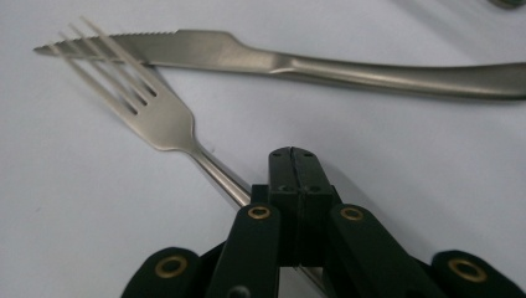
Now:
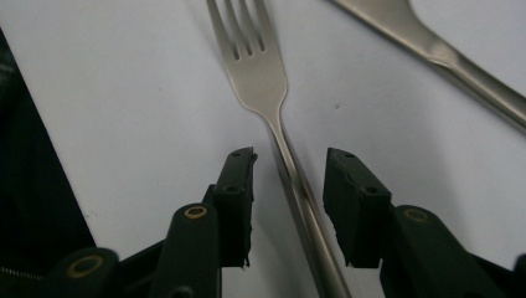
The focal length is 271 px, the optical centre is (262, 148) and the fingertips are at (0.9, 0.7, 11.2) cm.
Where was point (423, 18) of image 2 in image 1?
[253, 44]
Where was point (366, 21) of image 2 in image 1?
[206, 68]
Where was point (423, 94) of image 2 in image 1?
[288, 103]
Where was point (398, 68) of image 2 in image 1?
[253, 92]
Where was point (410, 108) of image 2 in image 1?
[283, 119]
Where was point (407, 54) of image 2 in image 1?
[254, 77]
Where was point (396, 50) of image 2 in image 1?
[242, 78]
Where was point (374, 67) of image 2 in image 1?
[231, 100]
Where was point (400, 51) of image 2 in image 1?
[247, 78]
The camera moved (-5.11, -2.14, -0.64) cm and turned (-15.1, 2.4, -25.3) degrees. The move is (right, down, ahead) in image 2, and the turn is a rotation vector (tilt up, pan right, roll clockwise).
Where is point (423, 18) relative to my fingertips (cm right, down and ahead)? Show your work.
Match in image 1: (253, 44)
Lens distortion: small
Without the rotation = (253, 44) rotated by (15.1, -2.4, 25.3) degrees = (309, -42)
Parallax in x = 309 - 423 = -114 px
Pixels from centre = 309 - 262 = 47 px
Depth = (focal length · move right - pixels from centre · move ahead) / parallax = (271 · (-5.11) - 47 · (-0.64)) / (-114) = (-1384.81 - (-30.08)) / (-114) = -1354.73 / (-114) = 11.9 cm
Right of the camera ≈ 7.2 cm
Down from the camera ≈ -5.8 cm
From the fingertips = (right, down, depth) - fingertips = (7.2, -5.8, 11.9) - (0.9, 0.7, 11.2) = (6.3, -6.5, 0.7) cm
Between the fingers? no
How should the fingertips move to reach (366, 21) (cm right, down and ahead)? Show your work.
Match in image 1: (206, 68)
Lens distortion: small
Without the rotation = (206, 68) rotated by (15.1, -2.4, 25.3) degrees = (248, -39)
Parallax in x = 248 - 366 = -118 px
Pixels from centre = 248 - 262 = -14 px
Depth = (focal length · move right - pixels from centre · move ahead) / parallax = (271 · (-5.11) - (-14) · (-0.64)) / (-118) = (-1384.81 - 8.96) / (-118) = -1393.77 / (-118) = 11.8 cm
Right of the camera = (x - centre x) · depth / focal length = (366 - 262) · 11.8 / 271 = 4.5 cm
Down from the camera = (y - centre y) · depth / focal length = (21 - 148) · 11.8 / 271 = -5.5 cm
From the fingertips = (right, down, depth) - fingertips = (4.5, -5.5, 11.8) - (0.9, 0.7, 11.2) = (3.6, -6.2, 0.6) cm
Between the fingers? no
